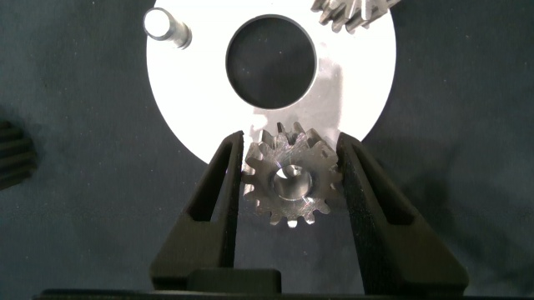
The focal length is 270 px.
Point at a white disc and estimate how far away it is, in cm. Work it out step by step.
Pixel: (206, 112)
Endpoints: (150, 81), (391, 81)
Size in the image = 391 − 150 = 241 px
True size ≈ 13.4 cm
Distance from the camera = focal length × true size / size in the image = 270 × 13.4 / 241 = 15.0 cm
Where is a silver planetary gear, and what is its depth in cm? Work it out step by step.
Pixel: (292, 175)
Endpoints: (259, 142), (325, 213)
Size in the image = √((325 − 259)² + (213 − 142)²) = 97 px
True size ≈ 4.1 cm
Distance from the camera = focal length × true size / size in the image = 270 × 4.1 / 97 = 11.4 cm
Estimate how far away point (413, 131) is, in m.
0.164
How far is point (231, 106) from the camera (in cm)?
15.4
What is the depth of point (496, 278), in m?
0.188
